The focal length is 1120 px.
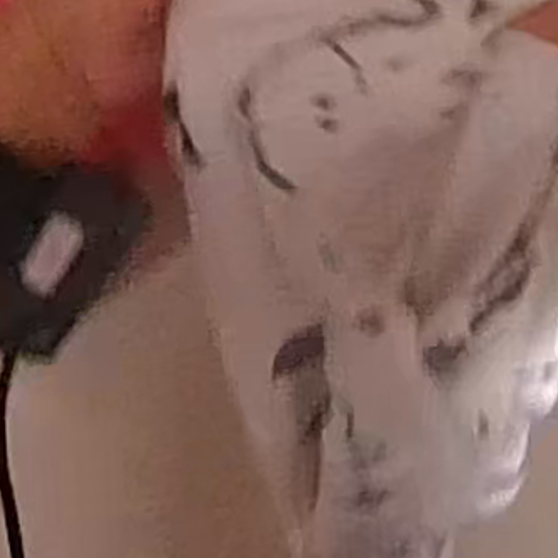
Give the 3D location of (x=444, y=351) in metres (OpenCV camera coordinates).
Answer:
(0.078, 0.034, 0.538)

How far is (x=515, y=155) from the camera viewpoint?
0.425m

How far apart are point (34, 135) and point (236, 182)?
0.076m

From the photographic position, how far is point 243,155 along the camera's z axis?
40.7 cm

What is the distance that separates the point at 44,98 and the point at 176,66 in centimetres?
4.9

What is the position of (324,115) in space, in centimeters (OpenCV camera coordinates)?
(1.6, -5.8, 39.4)

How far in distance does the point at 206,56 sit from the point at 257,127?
3.5 centimetres

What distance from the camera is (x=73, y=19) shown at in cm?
38.0

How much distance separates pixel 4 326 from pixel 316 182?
121 mm

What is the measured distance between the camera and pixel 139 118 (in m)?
0.403

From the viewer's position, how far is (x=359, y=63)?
0.375 m

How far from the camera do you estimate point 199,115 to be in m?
0.389

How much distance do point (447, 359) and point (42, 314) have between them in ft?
0.725

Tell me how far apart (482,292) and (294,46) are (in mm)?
176

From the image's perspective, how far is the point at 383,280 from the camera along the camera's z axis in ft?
1.739

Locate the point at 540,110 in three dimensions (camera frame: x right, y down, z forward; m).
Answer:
(0.096, -0.062, 0.406)

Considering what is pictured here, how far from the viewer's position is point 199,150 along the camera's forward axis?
40.0 centimetres

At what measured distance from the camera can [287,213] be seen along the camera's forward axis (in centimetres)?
43.0
